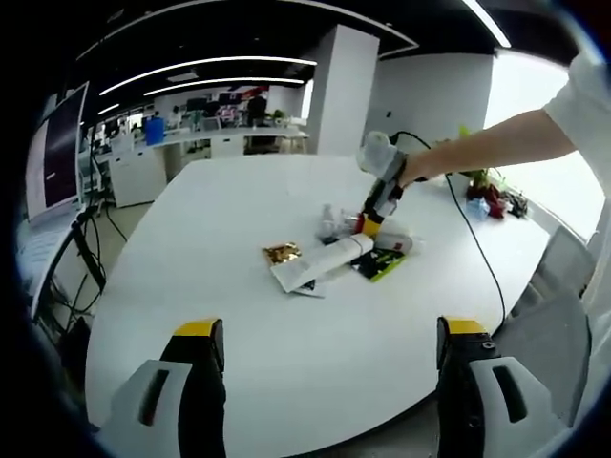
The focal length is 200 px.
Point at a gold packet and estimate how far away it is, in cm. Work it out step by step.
Pixel: (287, 252)
Edges: (265, 257), (299, 249)
Size in the image = sqrt((299 - 265)^2 + (257 - 249)^2) = 35 px
Actual size ≈ 6.4 cm
Distance from the camera = focal length * actual size / size in the image = 200 * 6.4 / 35 = 36.6 cm
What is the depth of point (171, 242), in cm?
32.9
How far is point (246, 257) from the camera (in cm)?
33.6
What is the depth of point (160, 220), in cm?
38.4
